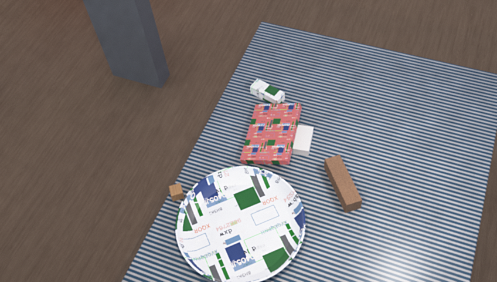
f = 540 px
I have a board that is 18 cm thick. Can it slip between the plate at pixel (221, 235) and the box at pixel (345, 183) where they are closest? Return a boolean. false
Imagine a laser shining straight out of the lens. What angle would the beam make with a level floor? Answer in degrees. 55 deg
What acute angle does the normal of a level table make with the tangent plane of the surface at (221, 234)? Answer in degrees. 90 deg
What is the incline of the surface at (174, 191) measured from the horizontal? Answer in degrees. 2 deg
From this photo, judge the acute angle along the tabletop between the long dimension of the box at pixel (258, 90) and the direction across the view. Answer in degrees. 37 deg
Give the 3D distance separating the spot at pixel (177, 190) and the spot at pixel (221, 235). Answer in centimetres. 14 cm
